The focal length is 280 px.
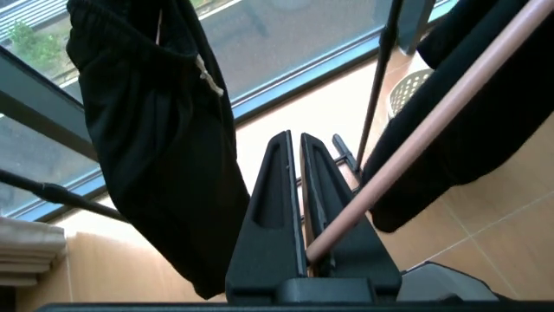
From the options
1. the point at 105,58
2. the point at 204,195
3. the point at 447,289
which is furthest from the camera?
the point at 447,289

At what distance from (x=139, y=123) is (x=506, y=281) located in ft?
4.310

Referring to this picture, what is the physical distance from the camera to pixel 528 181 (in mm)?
1136

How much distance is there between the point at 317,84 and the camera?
1.534m

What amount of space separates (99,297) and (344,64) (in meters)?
1.628

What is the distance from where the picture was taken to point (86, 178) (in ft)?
4.773

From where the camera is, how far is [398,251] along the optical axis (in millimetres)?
1120

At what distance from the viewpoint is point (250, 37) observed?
1235mm

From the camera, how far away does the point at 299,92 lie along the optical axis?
1522 millimetres

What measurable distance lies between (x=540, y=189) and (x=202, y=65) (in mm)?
1374

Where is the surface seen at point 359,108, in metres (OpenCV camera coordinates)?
(0.430, -0.236, 1.430)

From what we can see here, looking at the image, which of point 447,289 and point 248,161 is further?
point 248,161

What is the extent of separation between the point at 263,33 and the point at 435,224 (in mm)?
1086

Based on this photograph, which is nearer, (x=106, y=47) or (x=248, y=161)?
(x=106, y=47)

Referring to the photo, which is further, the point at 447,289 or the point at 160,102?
the point at 447,289

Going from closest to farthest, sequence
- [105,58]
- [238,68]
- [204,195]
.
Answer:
[105,58] < [204,195] < [238,68]

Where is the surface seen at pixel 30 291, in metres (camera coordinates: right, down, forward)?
(-1.143, 0.639, 1.312)

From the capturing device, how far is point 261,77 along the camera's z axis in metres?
1.474

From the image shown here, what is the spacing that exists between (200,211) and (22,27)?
824 millimetres

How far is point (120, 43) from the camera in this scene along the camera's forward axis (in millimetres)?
266

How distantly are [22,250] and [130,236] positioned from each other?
40.2 cm

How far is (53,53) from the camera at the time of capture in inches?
34.07

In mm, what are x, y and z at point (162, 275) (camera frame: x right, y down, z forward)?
(-502, 535, 1251)
